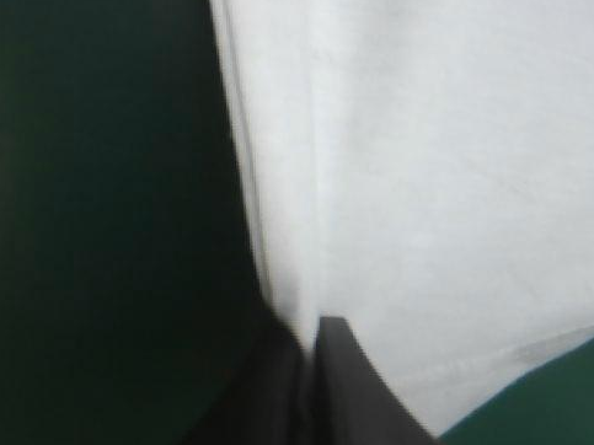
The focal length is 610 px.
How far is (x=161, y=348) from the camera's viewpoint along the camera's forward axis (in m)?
0.15

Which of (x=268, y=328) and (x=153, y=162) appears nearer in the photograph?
(x=268, y=328)

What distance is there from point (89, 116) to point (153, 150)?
1.5cm

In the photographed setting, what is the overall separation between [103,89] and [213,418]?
8.3 centimetres

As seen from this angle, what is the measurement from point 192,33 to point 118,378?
86 millimetres

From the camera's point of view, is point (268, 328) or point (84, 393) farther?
point (84, 393)

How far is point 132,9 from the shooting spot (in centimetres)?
13.0

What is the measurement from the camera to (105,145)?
13.8 centimetres

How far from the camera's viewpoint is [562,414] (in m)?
0.18

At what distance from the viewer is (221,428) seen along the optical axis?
0.08 meters

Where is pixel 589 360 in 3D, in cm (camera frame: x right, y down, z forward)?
(8.4, 4.0, 17.6)

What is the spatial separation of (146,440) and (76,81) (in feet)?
0.30

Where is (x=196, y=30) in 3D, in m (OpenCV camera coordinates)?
(-0.022, -0.043, 0.133)

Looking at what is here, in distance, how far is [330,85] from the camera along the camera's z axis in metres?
0.14

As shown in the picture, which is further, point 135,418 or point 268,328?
point 135,418

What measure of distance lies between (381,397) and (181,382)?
83mm

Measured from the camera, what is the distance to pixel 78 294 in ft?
0.48

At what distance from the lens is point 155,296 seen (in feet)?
0.49

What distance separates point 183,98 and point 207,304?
0.05m

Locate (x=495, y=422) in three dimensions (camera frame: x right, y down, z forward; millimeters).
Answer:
(56, 57, 175)

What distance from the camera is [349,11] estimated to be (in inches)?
5.41
